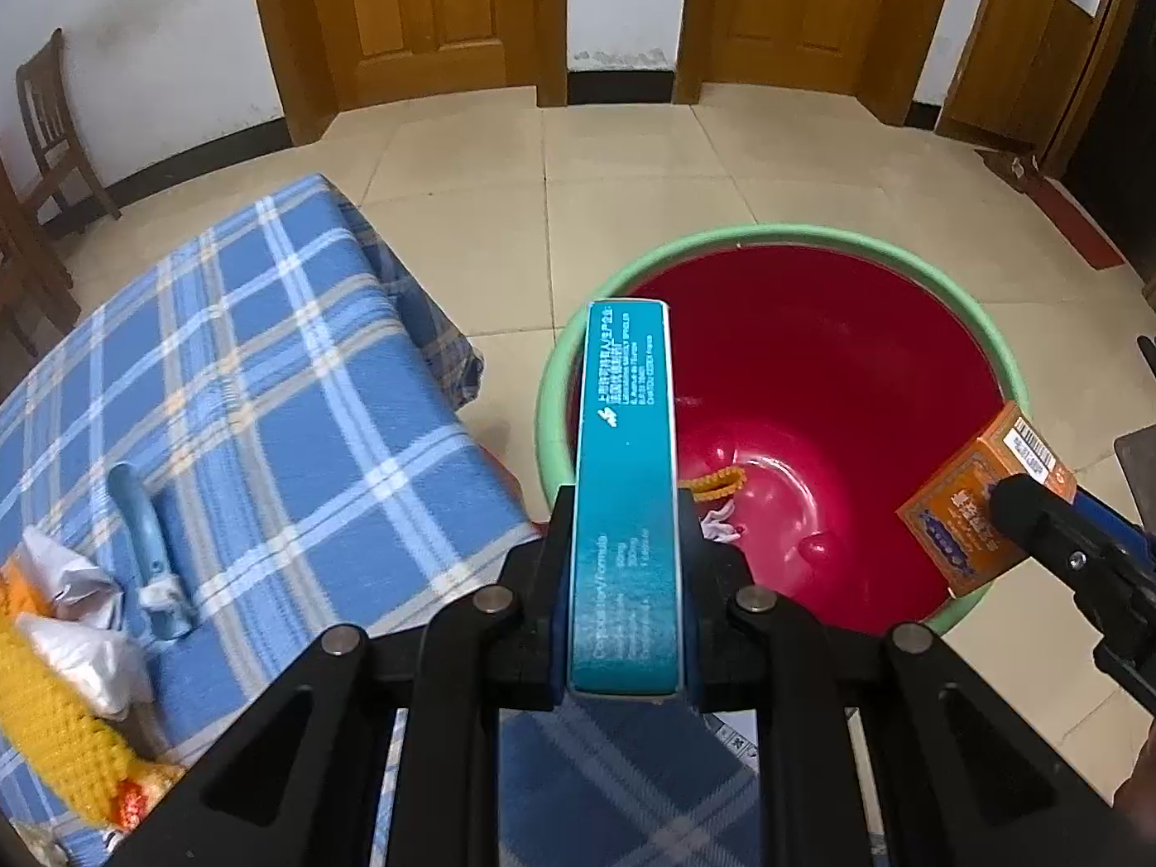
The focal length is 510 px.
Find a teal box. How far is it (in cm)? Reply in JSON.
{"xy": [626, 614], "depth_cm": 7.7}
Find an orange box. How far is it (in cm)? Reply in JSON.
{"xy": [948, 520], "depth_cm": 14.3}
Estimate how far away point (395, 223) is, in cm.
109.9
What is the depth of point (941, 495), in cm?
14.5
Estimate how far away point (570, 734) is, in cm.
11.8
